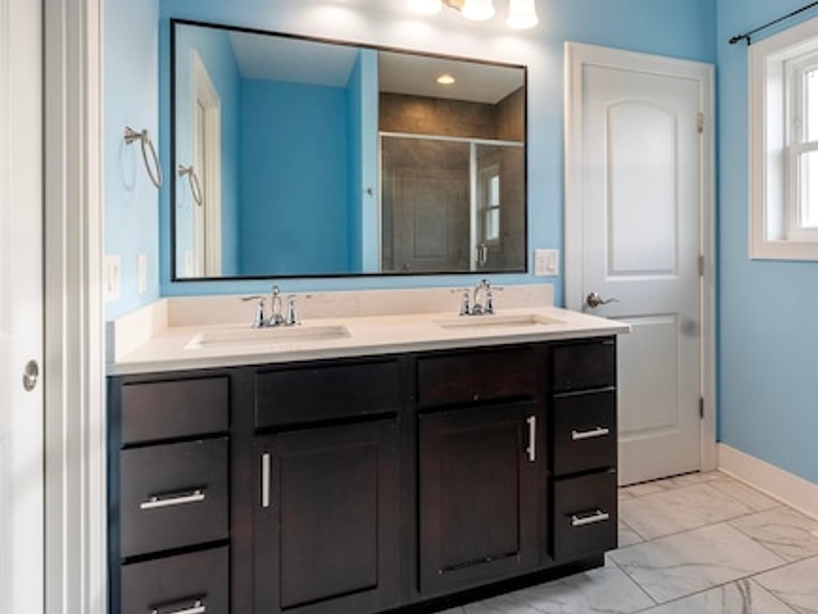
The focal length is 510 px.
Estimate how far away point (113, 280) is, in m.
1.261
